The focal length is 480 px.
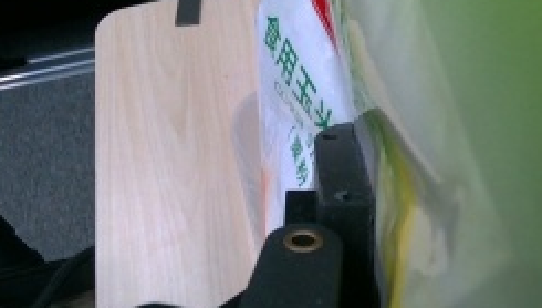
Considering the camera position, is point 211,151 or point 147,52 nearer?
point 211,151

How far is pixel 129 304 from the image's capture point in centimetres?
32.6

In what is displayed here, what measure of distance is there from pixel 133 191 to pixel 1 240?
28.7 centimetres

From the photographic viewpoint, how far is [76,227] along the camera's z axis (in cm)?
106.2

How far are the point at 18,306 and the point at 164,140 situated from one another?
0.816 ft

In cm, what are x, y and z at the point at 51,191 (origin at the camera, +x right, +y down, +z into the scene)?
(-48.1, 8.1, 110.4)

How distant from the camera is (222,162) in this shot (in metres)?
0.36

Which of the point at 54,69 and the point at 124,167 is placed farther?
the point at 54,69

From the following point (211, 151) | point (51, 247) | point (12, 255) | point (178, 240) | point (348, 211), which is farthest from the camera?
point (51, 247)

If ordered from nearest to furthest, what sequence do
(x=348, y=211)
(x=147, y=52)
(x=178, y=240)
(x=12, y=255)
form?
1. (x=348, y=211)
2. (x=178, y=240)
3. (x=147, y=52)
4. (x=12, y=255)

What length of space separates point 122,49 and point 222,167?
148 millimetres

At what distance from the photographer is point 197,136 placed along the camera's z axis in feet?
1.23

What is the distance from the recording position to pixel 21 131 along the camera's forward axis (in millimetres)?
1180

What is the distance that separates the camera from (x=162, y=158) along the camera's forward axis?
371 millimetres

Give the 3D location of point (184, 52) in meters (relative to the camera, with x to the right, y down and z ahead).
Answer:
(-0.073, -0.087, 0.413)

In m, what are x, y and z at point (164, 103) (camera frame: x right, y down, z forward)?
(-0.085, -0.041, 0.392)

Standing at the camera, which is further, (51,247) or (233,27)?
(51,247)

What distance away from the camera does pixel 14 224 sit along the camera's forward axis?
108.0 centimetres

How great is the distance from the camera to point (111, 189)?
365 mm

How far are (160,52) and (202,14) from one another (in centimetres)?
5.2

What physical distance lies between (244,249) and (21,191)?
37.14 inches

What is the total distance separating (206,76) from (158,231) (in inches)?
5.19

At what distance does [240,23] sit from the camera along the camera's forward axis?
42.0cm
